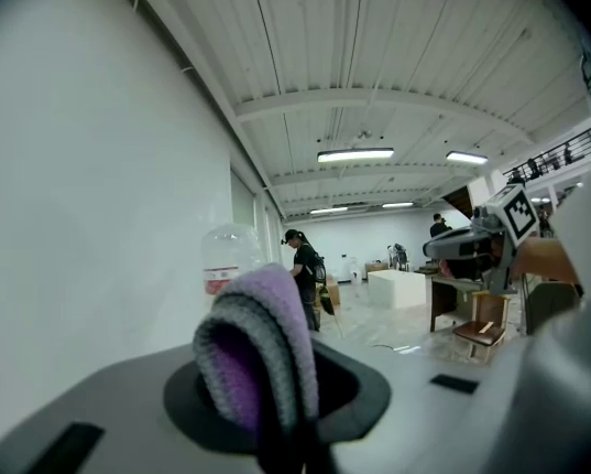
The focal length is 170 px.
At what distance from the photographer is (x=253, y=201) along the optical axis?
10.671 ft

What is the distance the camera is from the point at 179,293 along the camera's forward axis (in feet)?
2.41

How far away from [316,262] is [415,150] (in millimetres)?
2941

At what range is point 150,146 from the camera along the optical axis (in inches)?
24.53

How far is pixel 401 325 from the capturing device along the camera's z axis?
2.06 m

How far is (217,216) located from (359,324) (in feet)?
8.31

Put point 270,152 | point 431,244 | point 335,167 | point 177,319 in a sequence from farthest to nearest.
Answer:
point 335,167 → point 270,152 → point 177,319 → point 431,244

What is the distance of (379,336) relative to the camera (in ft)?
6.18

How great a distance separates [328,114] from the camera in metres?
1.86

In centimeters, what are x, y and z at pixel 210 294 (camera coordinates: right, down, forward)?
(-32.6, 22.3, 56.5)

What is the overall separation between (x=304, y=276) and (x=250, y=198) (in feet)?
6.01

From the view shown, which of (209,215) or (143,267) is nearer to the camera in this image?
(143,267)

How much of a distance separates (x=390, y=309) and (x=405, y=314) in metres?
0.41

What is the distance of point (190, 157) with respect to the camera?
100.5cm

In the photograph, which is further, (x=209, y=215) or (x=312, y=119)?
(x=312, y=119)

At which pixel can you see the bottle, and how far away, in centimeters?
(227,259), 57.0 centimeters

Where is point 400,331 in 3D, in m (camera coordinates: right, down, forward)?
(1.482, 1.272, 1.919)

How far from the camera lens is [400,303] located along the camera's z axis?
2.75 meters

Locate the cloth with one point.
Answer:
[259, 347]
